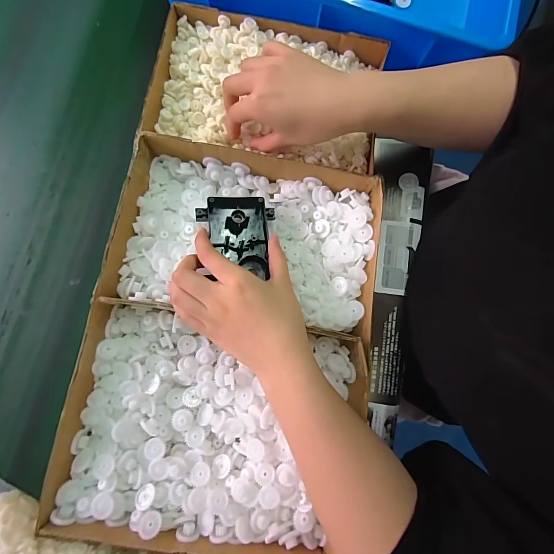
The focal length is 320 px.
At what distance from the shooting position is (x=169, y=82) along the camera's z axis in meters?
0.36

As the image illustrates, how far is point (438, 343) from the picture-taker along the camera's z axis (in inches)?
15.67

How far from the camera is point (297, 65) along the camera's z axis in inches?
11.48

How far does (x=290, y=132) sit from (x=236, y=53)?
140 mm

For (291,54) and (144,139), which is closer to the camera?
(291,54)

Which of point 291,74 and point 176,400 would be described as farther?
point 176,400

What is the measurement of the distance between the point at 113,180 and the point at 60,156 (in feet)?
0.21

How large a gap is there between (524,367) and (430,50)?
36.6 centimetres

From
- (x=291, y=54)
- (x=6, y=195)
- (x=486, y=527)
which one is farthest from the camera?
(x=6, y=195)

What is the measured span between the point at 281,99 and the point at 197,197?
0.447 ft

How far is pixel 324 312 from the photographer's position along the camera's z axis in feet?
1.08

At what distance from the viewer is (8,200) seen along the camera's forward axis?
0.38 meters

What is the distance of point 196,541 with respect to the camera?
29.8 centimetres

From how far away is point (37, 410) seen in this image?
34.8cm

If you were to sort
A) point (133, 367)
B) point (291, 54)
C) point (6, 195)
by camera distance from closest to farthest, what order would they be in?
point (291, 54)
point (133, 367)
point (6, 195)

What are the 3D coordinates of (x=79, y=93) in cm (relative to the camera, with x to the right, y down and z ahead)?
(-23.9, -22.3, 39.3)

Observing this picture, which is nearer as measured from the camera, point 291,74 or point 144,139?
point 291,74

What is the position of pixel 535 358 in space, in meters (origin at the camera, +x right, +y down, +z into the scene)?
(0.285, 0.089, 0.352)

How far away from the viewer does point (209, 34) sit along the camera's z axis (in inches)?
14.60

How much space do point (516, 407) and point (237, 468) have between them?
0.30 m

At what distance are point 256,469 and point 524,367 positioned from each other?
30.7 cm

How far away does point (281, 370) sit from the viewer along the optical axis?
0.882 ft

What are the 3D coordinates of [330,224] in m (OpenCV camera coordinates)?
(0.061, -0.061, 0.366)
